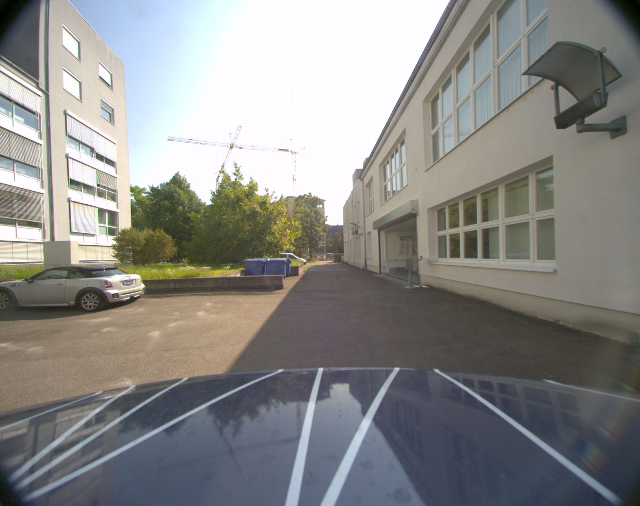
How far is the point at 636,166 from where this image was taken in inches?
118

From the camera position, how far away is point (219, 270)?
1434 cm

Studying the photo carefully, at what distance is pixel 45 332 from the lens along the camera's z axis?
5.32m

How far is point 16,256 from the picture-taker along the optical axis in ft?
41.4

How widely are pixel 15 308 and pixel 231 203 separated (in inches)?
472

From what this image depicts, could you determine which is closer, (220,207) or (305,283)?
(305,283)

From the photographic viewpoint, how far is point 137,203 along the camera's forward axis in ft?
129

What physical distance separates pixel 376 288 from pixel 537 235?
613 cm

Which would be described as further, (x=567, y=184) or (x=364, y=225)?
(x=364, y=225)

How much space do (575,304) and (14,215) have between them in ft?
77.1

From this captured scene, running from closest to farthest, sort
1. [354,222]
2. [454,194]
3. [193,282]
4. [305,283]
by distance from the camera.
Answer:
[454,194], [193,282], [305,283], [354,222]

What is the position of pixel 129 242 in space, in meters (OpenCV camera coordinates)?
(-14.03, -0.96, 16.44)

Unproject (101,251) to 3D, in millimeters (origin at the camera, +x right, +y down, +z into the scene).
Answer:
(-17829, -299, 18258)

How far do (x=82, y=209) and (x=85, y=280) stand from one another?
15.1 m

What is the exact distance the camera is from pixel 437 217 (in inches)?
345

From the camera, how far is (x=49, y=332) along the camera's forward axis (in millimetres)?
5351

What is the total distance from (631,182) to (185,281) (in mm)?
12118

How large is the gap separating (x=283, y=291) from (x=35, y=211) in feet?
57.6

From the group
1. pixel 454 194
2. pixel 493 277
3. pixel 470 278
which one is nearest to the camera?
pixel 493 277

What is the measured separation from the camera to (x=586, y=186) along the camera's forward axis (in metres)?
3.58

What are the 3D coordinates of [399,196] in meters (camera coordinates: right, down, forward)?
(4.07, -3.07, 11.73)

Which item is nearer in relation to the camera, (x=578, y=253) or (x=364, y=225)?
(x=578, y=253)

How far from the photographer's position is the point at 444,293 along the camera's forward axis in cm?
792
